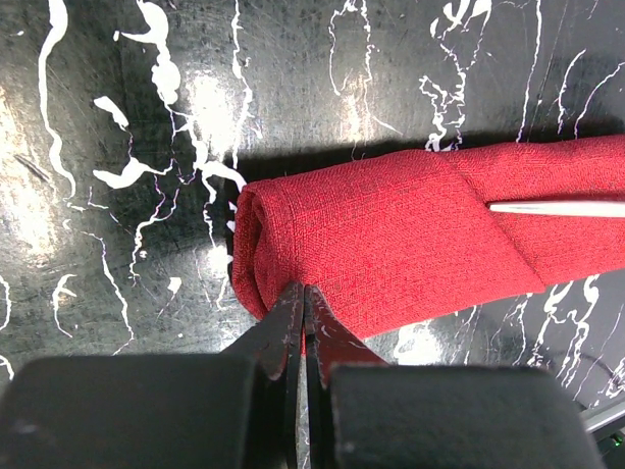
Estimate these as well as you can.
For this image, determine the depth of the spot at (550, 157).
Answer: approximately 18.5 cm
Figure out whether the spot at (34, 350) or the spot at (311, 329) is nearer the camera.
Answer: the spot at (311, 329)
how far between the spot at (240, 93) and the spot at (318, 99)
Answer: approximately 3.0 cm
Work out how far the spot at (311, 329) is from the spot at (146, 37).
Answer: approximately 9.9 cm
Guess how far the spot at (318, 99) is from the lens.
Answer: approximately 15.0 cm
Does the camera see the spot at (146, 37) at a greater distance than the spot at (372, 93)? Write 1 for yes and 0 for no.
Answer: 0
